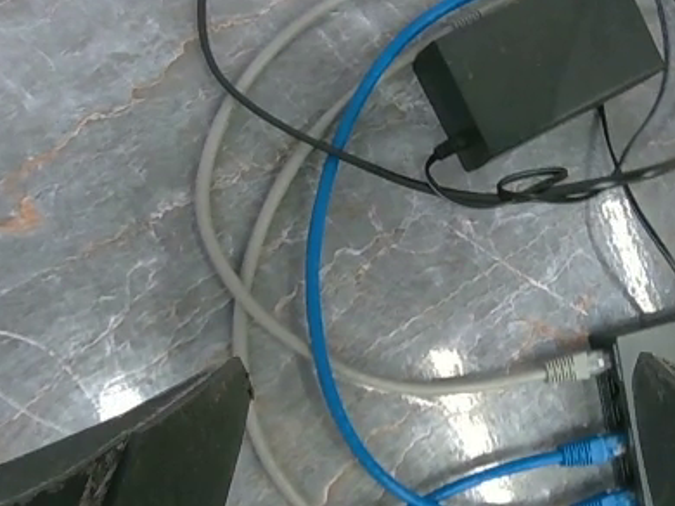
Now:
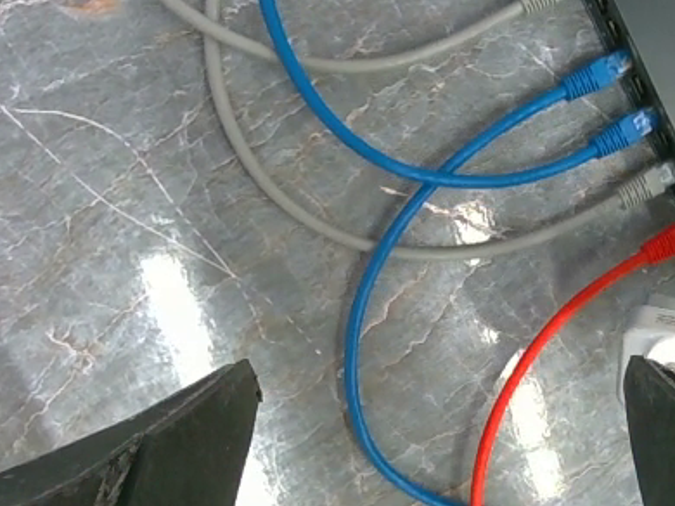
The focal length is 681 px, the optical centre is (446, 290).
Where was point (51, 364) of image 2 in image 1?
out of view
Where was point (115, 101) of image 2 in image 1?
[39, 312]
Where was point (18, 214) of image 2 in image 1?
out of view
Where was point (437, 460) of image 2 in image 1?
out of view
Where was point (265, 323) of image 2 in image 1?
out of view
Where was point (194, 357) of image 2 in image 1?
out of view
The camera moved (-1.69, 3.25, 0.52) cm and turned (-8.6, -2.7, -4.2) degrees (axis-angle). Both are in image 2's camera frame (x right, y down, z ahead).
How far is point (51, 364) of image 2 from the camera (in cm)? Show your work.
Match in image 1: out of view, so can't triangulate
Estimated depth: about 28.0 cm
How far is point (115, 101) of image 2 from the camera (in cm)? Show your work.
Match in image 1: (39, 312)
Lens distortion: small
Corrected for the turn = (39, 312) rotated by (8.6, 2.7, 4.2) degrees = (81, 182)
Disparity in y = 182 - 101 = 81 px
Pixels from centre = 182 - 290 = -108 px
Depth = (focal length * move down - pixels from centre * move ahead) / disparity = (681 * 3.25 - (-108) * 0.52) / 81 = (2213.25 - (-56.16)) / 81 = 2269.41 / 81 = 28.0 cm
